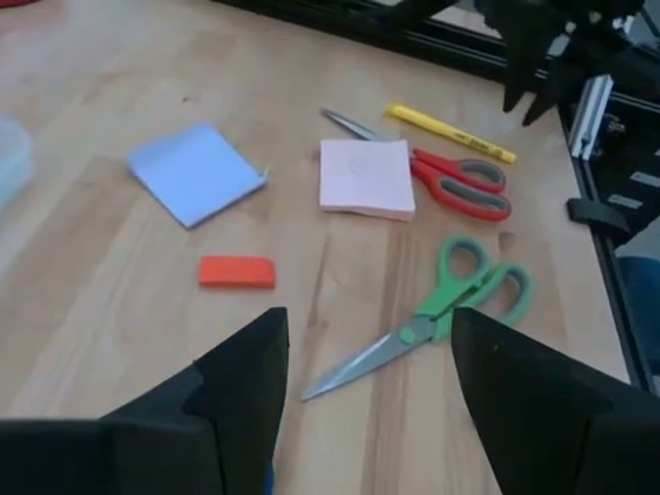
Measured from the camera, point (x=569, y=138) is 49 cm away.
When the blue notepad @ (x=198, y=171) and the orange eraser @ (x=235, y=270) are compared by distance to the camera, the closer is the orange eraser.
The distance from the camera to the pink notepad @ (x=366, y=176) is 37 cm.
Comparing point (x=652, y=288) with point (x=8, y=113), the object at greater depth is point (x=652, y=288).
Between point (x=481, y=279) and point (x=91, y=267), the one that comes first in depth is point (x=91, y=267).
